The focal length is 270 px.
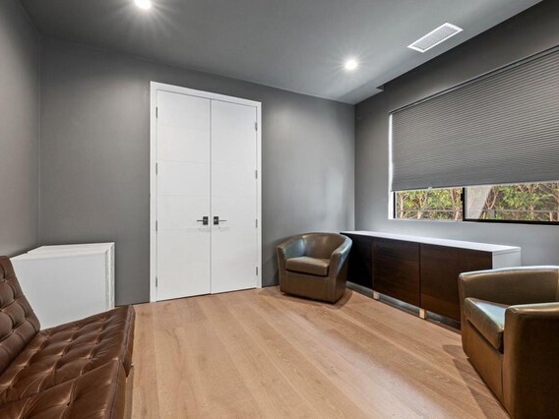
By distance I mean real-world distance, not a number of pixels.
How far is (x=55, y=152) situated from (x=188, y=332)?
2.37m

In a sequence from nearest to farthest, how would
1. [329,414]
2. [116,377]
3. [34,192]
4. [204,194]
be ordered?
[116,377]
[329,414]
[34,192]
[204,194]

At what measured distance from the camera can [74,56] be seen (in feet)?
9.45

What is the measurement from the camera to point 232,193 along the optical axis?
371 cm

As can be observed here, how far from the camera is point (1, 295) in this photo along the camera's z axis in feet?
4.77

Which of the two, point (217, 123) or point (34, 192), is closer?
point (34, 192)

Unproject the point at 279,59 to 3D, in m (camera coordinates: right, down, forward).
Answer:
(-0.01, -1.83, 3.25)

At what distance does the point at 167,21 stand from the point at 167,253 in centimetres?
251

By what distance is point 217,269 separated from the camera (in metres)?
3.62

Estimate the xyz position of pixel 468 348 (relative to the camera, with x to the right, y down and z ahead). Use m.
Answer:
(1.42, 1.04, 2.01)

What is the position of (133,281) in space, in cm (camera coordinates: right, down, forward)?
(-175, 86, 314)

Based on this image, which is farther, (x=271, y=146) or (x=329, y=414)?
(x=271, y=146)

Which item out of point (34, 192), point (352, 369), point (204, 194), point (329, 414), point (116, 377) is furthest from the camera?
point (204, 194)

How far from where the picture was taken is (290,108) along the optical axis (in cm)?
415

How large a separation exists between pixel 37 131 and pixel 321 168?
3629 millimetres

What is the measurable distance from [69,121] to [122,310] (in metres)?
2.25

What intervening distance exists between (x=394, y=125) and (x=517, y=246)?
2227 mm

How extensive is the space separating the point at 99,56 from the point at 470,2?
377 centimetres

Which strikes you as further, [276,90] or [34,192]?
[276,90]

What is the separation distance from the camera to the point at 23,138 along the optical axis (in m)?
2.37

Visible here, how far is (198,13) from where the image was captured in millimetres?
2463

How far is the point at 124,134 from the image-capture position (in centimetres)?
310

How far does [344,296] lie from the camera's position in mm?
3599
